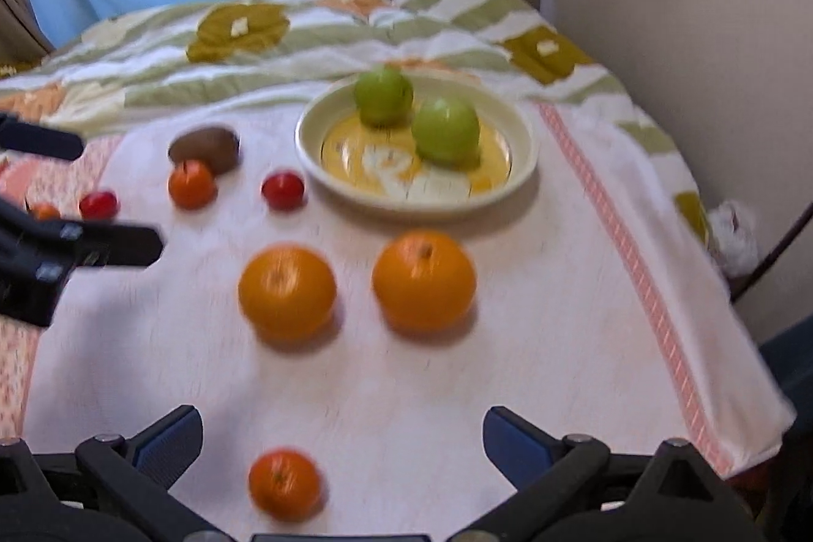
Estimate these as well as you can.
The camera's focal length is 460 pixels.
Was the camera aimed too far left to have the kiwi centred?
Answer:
no
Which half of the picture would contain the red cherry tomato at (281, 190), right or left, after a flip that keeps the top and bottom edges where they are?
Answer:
right
